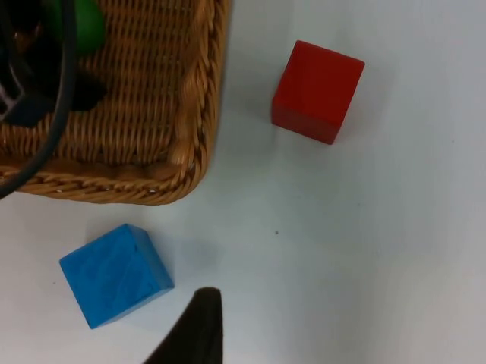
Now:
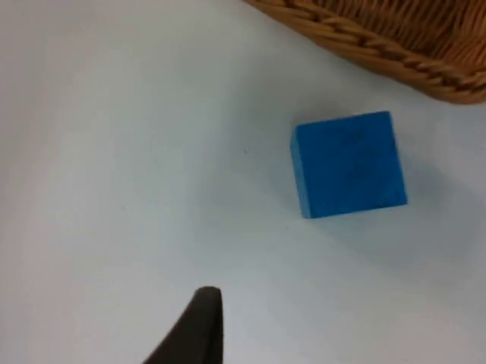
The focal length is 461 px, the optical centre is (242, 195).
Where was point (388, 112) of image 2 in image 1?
[126, 224]
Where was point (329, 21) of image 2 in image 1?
[49, 179]
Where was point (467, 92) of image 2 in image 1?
[168, 194]
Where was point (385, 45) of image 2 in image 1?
[95, 182]
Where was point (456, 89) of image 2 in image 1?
[159, 195]
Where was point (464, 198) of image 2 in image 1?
[234, 257]
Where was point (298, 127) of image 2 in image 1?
[60, 262]
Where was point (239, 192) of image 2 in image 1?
[58, 319]
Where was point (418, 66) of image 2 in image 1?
[125, 188]
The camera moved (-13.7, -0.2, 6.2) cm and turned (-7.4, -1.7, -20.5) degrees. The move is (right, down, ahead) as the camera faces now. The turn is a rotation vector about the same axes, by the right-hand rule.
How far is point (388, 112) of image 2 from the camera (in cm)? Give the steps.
Match in image 1: (126, 224)
Lens distortion: small
Without the rotation = (126, 224) rotated by (7.4, 1.7, 20.5) degrees = (147, 126)
Parallax in x = 147 - 388 = -241 px
Pixels from centre = 147 - 242 = -95 px
Depth = (focal length * move right - pixels from centre * move ahead) / parallax = (461 * (-13.7) - (-95) * 6.2) / (-241) = (-6315.7 - (-589)) / (-241) = -5726.7 / (-241) = 23.8 cm
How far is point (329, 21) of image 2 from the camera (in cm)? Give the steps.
Match in image 1: (49, 179)
Lens distortion: small
Without the rotation = (49, 179) rotated by (7.4, 1.7, 20.5) degrees = (89, 55)
Parallax in x = 89 - 329 = -240 px
Pixels from centre = 89 - 242 = -153 px
Depth = (focal length * move right - pixels from centre * move ahead) / parallax = (461 * (-13.7) - (-153) * 6.2) / (-240) = (-6315.7 - (-948.6)) / (-240) = -5367.1 / (-240) = 22.4 cm
